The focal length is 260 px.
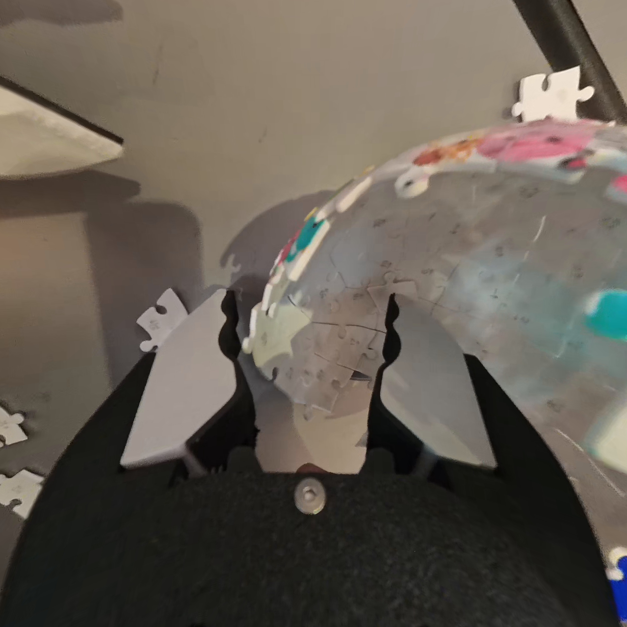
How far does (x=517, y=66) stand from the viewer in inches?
5.13

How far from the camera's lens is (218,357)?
8.4 centimetres

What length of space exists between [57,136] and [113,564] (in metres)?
0.088

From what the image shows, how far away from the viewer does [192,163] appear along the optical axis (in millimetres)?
123

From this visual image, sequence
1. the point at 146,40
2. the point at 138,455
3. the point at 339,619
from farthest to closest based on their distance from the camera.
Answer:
the point at 146,40, the point at 138,455, the point at 339,619

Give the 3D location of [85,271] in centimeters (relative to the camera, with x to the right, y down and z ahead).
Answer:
(-11.2, -2.1, 12.9)

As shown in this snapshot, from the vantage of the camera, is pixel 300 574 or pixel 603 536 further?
pixel 603 536

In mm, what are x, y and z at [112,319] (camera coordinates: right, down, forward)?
(-105, 3, 137)

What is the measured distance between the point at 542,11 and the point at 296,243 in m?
0.180

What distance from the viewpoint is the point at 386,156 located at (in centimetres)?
13.4

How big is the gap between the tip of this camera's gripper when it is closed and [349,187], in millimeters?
85

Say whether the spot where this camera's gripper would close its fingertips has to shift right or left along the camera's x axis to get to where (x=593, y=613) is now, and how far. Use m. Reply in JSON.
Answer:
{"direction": "right", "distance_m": 0.043}

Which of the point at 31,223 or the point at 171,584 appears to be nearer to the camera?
the point at 171,584

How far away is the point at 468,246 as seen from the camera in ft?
0.366

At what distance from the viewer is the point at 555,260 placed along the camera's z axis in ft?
0.303

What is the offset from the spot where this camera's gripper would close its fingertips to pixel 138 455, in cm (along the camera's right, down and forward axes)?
(-3.9, 4.2, -8.4)

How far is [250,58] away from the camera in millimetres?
116

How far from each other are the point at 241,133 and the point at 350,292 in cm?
9.0

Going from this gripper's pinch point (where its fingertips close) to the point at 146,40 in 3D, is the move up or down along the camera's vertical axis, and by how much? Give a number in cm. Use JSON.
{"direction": "up", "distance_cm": 10.3}

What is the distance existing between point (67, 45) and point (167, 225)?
74 mm

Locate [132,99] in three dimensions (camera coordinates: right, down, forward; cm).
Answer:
(-7.9, -9.3, 11.4)

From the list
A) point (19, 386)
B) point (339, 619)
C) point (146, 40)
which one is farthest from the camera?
point (19, 386)

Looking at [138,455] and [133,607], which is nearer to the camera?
[133,607]

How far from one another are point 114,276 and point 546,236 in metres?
0.182

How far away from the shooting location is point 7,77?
0.106 meters

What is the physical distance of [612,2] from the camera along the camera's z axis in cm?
12.8

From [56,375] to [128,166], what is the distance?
4.51 inches
